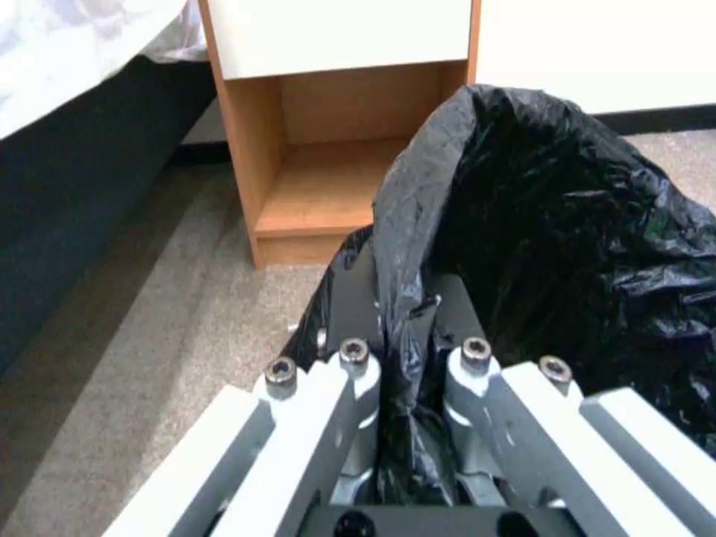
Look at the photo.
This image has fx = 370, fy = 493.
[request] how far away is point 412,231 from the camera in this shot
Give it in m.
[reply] Maybe 0.114 m.
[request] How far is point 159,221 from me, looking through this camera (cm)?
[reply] 86.3 cm.
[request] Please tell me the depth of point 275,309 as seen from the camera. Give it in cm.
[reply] About 64.6 cm from the camera.
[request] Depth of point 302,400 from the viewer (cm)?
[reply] That's 7.9 cm.
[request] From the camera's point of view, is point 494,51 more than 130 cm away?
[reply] No.
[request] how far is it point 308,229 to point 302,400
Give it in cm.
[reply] About 60.4 cm apart.
